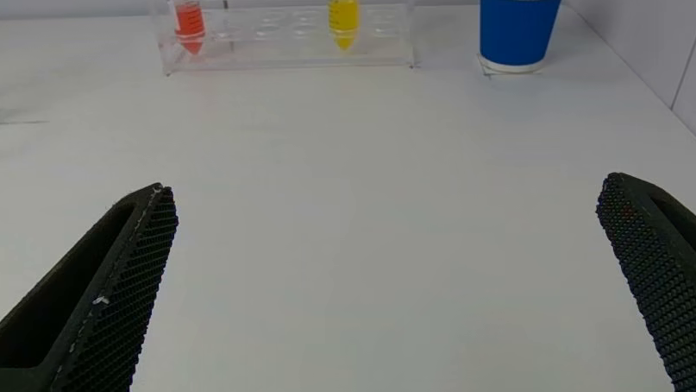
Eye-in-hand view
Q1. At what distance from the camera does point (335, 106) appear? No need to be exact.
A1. Approx. 47 centimeters.

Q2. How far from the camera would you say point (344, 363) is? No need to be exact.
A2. Approx. 26 centimeters.

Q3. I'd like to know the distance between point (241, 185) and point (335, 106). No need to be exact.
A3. Approx. 13 centimeters.

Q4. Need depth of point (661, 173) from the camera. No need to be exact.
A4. Approx. 38 centimeters.

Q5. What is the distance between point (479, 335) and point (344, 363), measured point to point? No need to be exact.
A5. Approx. 7 centimeters.

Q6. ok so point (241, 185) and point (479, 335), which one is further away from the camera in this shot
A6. Point (241, 185).

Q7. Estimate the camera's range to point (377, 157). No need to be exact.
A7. Approx. 40 centimeters.

